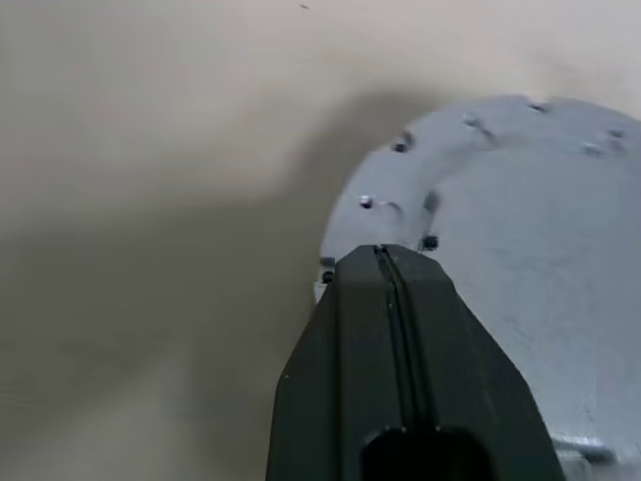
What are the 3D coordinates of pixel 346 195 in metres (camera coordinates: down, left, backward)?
(-0.009, -0.005, -0.110)

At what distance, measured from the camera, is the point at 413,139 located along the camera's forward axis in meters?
0.12

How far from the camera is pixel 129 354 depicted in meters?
0.10

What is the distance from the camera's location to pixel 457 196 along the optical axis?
0.368ft

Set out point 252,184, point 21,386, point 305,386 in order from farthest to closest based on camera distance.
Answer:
1. point 252,184
2. point 21,386
3. point 305,386

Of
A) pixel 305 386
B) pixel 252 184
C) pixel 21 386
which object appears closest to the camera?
pixel 305 386

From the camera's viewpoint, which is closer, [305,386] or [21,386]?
[305,386]

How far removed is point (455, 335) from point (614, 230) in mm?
66

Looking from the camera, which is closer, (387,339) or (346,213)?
(387,339)

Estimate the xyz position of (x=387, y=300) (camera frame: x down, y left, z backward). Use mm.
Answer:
(8, -9, -72)

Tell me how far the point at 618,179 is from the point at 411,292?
0.07m

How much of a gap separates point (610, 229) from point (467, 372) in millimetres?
69

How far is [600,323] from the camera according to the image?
102mm

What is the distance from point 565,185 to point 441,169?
0.03 m

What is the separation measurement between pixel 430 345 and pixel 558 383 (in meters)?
0.05

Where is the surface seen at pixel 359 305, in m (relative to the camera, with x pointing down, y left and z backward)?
(0.009, -0.005, -0.071)

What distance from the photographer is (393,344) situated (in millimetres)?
66

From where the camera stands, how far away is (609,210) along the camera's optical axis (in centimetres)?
11.4

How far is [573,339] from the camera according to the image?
3.97 inches

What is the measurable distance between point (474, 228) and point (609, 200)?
0.03 m

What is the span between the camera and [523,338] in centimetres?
10.0

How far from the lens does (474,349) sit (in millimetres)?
64
